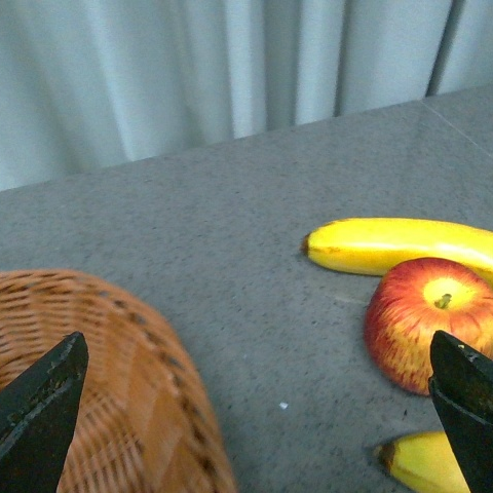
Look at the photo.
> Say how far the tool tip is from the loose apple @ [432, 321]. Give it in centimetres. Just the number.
14.6
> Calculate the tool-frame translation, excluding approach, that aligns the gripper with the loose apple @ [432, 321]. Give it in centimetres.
10.2 to the right, 6.4 down
